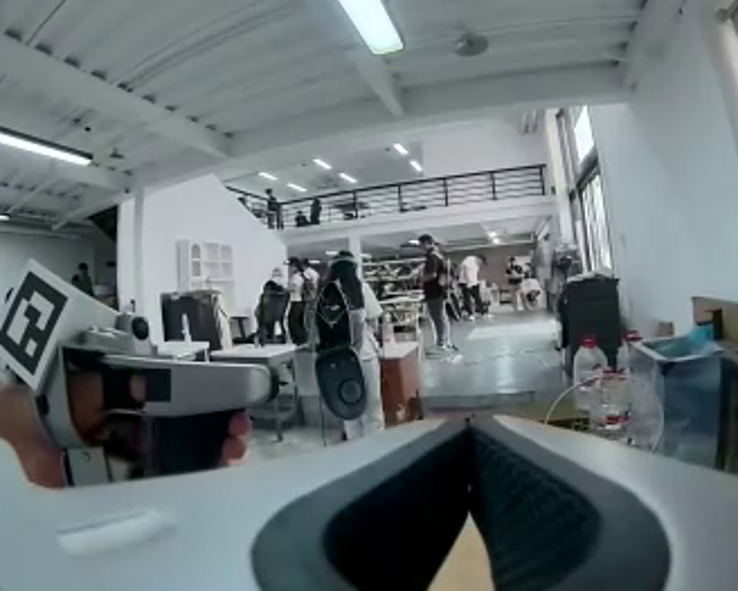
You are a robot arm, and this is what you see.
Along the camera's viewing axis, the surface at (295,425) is 336.4 centimetres out.
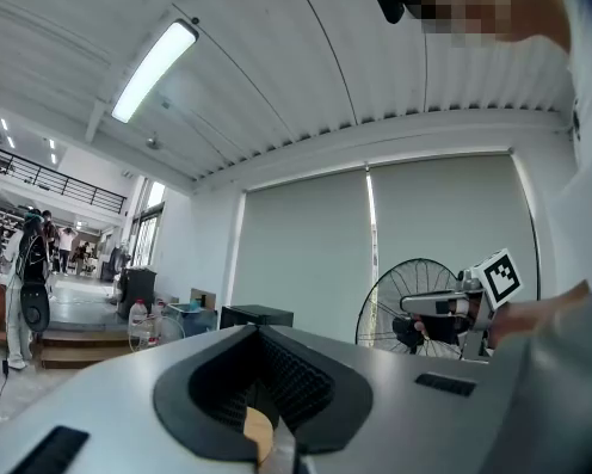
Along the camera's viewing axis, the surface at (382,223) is 175.4 centimetres out.
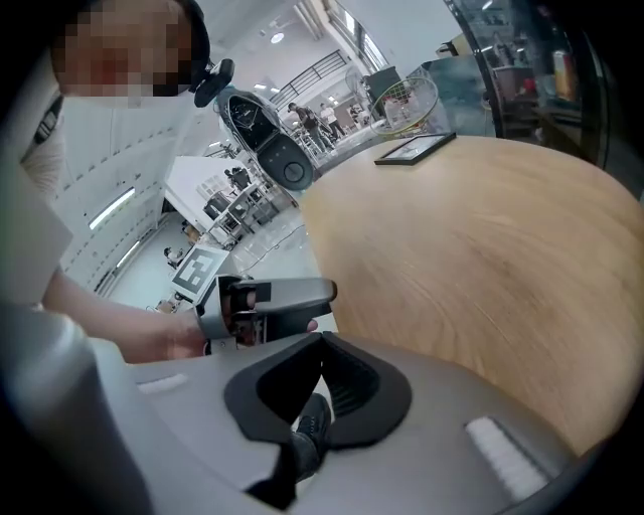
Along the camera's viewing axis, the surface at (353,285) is 17.4 centimetres out.
